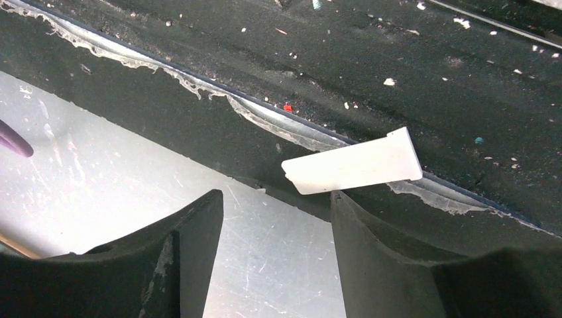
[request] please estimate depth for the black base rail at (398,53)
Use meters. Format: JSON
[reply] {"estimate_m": 0.108}
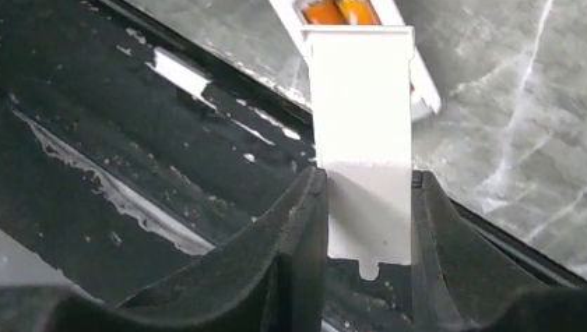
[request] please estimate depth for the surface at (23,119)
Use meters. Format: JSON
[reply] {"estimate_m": 0.300}
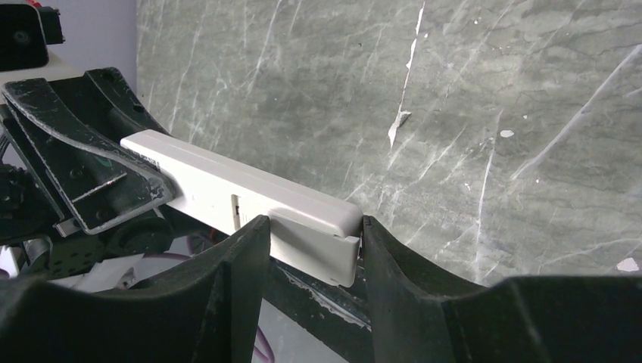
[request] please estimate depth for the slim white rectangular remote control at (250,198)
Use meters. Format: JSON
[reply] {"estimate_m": 0.153}
